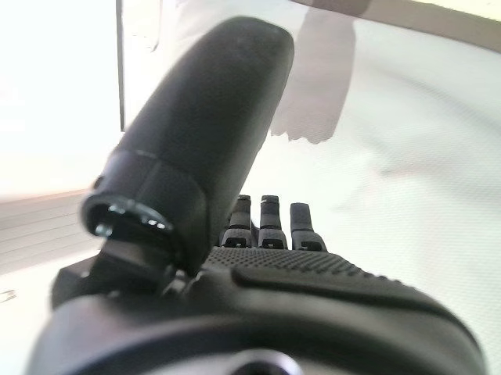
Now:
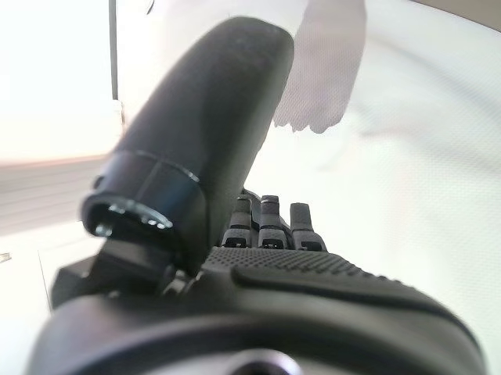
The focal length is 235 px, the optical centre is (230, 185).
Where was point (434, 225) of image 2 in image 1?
[471, 269]
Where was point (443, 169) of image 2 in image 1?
[475, 207]
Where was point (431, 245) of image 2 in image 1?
[471, 292]
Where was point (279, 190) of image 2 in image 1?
hidden
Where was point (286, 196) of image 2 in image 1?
hidden
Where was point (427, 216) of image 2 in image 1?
[463, 260]
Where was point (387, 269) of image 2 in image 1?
hidden
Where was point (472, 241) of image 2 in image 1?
out of view
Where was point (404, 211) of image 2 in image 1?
[437, 254]
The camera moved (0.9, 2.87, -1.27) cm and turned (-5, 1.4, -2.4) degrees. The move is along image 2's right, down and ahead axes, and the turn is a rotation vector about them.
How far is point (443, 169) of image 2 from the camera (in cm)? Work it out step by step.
Match in image 1: (475, 207)
Lens distortion: small
With the camera's turn undone = (475, 207) rotated by (5, -1.4, 2.4) degrees = (461, 196)
Shift in y = 196 - 169 = 27 px
Pixels from centre = 196 - 185 = 11 px
Depth = (focal length * move down - pixels from centre * move ahead) / shift = (235 * 2.87 - 11 * (-1.27)) / 27 = (674.45 - (-13.97)) / 27 = 688.42 / 27 = 25.5 cm
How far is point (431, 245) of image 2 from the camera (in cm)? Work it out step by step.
Match in image 1: (471, 292)
Lens distortion: small
With the camera's turn undone = (471, 292) rotated by (5, -1.4, 2.4) degrees = (447, 275)
Shift in y = 275 - 245 = 30 px
Pixels from centre = 275 - 185 = 90 px
Depth = (focal length * move down - pixels from centre * move ahead) / shift = (235 * 2.87 - 90 * (-1.27)) / 30 = (674.45 - (-114.3)) / 30 = 788.75 / 30 = 26.3 cm
